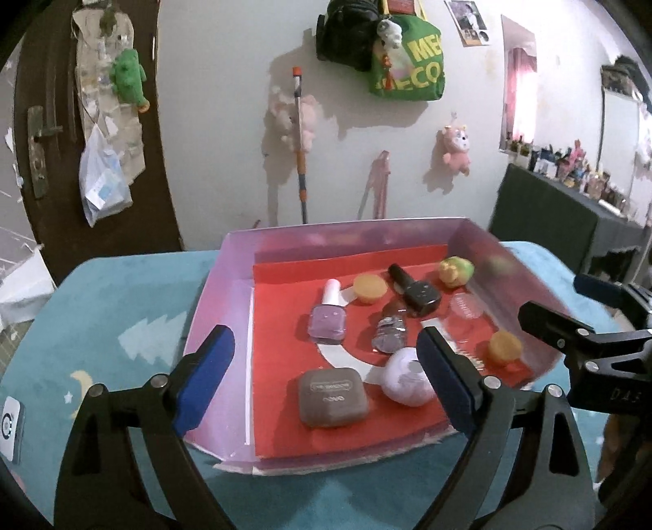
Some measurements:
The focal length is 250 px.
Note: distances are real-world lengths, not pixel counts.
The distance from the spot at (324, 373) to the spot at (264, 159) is one hundred seven centimetres.
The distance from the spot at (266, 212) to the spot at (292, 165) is twenty-seven centimetres.
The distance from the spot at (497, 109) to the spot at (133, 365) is one hundred sixty-one centimetres.
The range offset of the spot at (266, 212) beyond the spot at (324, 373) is one hundred three centimetres.
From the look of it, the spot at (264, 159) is one hundred six centimetres from the camera.
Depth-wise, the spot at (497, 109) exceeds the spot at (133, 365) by seventy-three centimetres.
